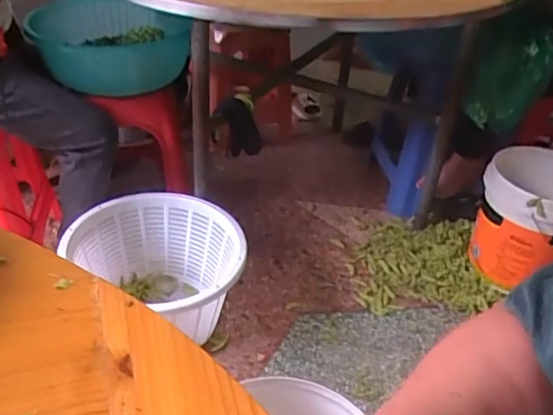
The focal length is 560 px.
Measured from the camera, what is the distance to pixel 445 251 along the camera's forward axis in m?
1.701

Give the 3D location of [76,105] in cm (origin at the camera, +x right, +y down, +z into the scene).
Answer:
(-46.2, -23.5, 129.5)

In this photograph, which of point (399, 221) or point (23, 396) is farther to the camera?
point (399, 221)

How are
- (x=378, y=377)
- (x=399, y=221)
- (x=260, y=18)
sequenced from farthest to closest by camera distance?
1. (x=399, y=221)
2. (x=378, y=377)
3. (x=260, y=18)

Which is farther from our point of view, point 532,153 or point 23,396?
point 532,153

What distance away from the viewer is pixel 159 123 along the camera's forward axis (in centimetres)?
141.3

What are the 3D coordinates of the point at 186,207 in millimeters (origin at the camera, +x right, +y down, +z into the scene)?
(-223, 1, 1397)

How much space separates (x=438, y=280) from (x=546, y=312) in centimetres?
134.8

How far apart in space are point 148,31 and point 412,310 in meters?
1.027

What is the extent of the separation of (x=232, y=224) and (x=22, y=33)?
644 millimetres

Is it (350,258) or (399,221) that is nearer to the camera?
(350,258)

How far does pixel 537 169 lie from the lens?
1575 mm

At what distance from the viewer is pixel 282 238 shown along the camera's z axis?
1.686 m

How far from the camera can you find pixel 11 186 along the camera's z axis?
1.352 meters

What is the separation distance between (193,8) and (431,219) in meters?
1.138

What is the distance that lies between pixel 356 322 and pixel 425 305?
8.31 inches

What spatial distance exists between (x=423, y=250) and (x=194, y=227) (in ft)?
2.364

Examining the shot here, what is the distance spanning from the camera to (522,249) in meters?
1.515

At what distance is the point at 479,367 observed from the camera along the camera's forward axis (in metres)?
0.287

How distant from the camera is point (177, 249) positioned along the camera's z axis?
144.9cm

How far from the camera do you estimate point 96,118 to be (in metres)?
1.340

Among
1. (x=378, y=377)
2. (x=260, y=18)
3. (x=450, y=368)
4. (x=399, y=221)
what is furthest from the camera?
(x=399, y=221)

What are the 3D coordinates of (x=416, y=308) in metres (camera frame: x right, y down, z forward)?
(0.373, 0.269, 1.509)
